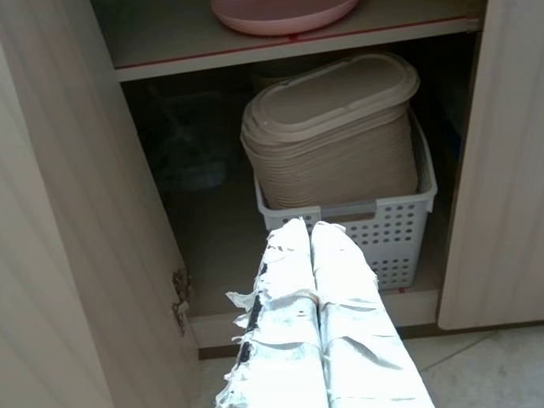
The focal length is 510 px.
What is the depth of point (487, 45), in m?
0.499
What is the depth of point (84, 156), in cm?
50.9
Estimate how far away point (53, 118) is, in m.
0.454
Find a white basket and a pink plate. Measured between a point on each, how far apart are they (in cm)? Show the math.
White basket: at (386, 234), depth ≈ 77.4 cm
Pink plate: at (263, 8), depth ≈ 69.2 cm
Gap across the image ≈ 35.6 cm
Depth gap = 77.4 − 69.2 = 8.2 cm
Distance = √(gap across the image² + depth gap²) = √(35.6² + 8.2²) = 36.5 cm
